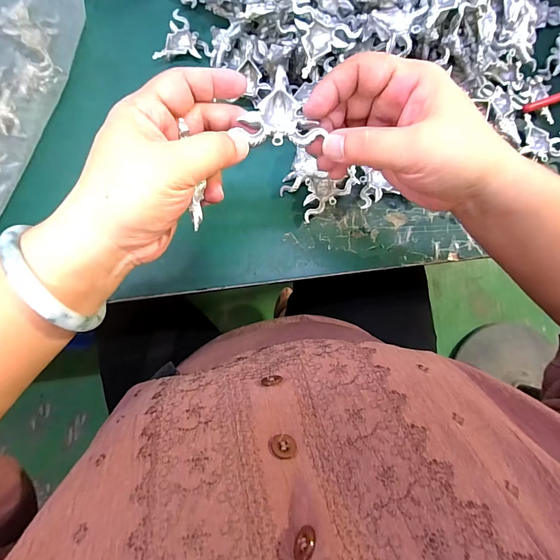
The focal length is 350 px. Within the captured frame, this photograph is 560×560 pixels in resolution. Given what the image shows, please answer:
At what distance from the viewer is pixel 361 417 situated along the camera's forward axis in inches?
7.38

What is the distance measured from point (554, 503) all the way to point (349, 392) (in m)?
0.097

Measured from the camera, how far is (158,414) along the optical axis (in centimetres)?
20.0

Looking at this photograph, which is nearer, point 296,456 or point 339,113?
point 296,456

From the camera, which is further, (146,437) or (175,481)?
(146,437)

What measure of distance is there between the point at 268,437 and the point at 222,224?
216mm

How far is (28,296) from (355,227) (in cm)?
26.8

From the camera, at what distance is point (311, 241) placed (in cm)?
34.4

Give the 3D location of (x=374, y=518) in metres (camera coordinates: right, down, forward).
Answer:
(0.041, 0.102, 0.157)

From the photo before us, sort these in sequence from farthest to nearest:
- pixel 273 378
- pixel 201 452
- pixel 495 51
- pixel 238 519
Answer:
pixel 495 51 → pixel 273 378 → pixel 201 452 → pixel 238 519

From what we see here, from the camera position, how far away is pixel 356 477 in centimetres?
17.0

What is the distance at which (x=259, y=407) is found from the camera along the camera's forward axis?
19.5 centimetres

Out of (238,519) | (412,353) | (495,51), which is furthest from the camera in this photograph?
(495,51)

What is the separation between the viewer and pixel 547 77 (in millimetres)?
360

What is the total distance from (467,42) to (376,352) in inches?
11.62

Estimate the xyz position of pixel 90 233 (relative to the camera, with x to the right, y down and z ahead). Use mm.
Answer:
(-94, -24, 176)

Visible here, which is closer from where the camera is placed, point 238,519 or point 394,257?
point 238,519

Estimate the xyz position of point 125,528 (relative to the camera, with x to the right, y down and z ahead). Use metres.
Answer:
(-0.065, 0.104, 0.156)

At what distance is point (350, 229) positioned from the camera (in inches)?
13.59

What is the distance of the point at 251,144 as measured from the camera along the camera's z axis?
0.208 m

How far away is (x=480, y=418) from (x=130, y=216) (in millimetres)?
207

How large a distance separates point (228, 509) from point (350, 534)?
5.2cm

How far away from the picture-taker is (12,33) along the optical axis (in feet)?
1.085
